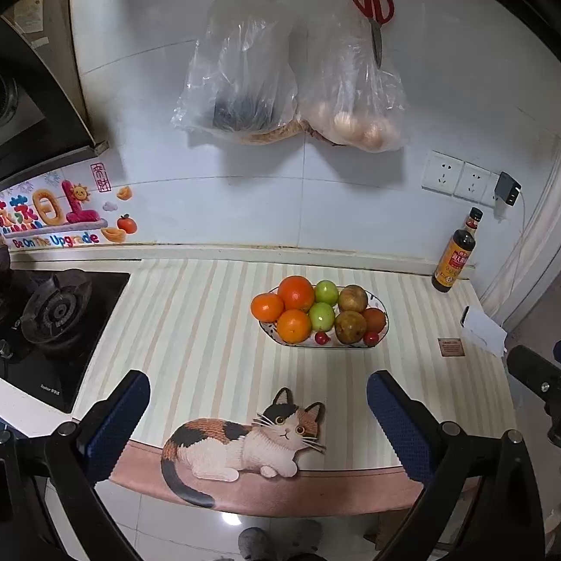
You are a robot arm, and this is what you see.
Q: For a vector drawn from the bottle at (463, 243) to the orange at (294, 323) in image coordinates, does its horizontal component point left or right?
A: Left.
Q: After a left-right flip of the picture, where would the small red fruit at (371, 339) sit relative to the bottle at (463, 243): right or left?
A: Right.
